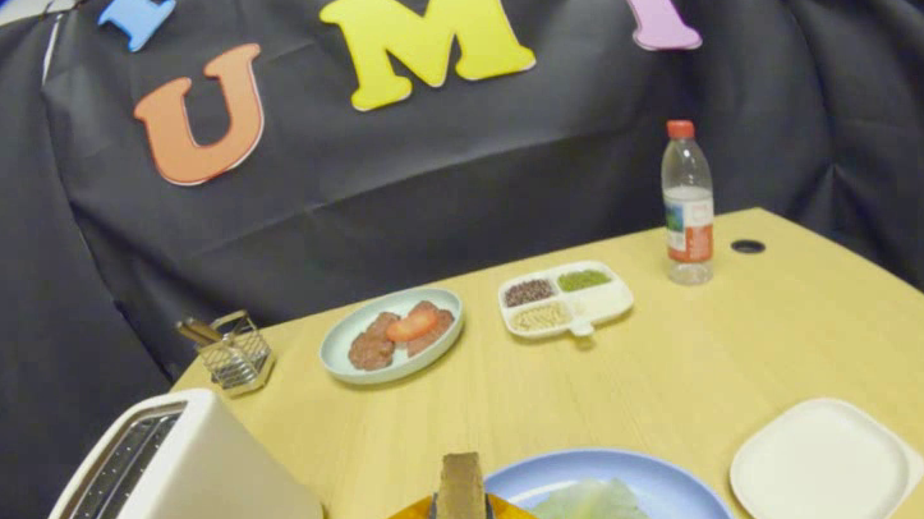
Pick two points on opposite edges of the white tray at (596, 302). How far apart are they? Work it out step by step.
Real size: about 16.8 cm
Edges: (503, 316), (628, 288)
Size in pixels = sqrt((628 - 503)^2 + (316 - 288)^2) = 128 px
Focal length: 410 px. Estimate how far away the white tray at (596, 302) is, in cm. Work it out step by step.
Depth = focal length * real size / size in pixels = 410 * 16.8 / 128 = 53.8 cm
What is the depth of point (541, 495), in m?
0.263
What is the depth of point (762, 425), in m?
0.272
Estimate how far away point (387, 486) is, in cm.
31.9
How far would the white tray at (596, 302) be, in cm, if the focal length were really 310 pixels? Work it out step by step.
Depth = focal length * real size / size in pixels = 310 * 16.8 / 128 = 40.7 cm
